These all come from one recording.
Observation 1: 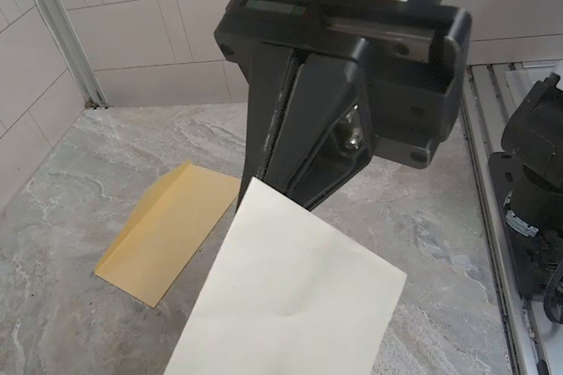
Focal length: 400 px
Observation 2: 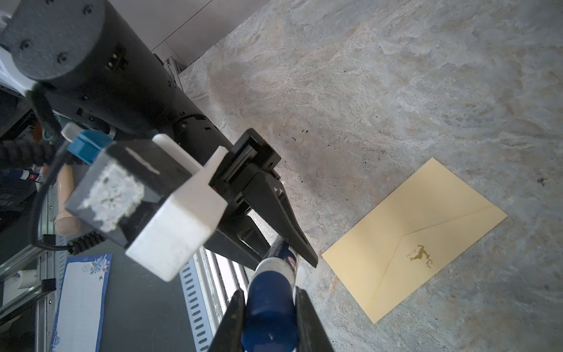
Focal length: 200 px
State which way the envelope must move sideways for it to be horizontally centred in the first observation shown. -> right
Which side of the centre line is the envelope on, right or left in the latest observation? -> right
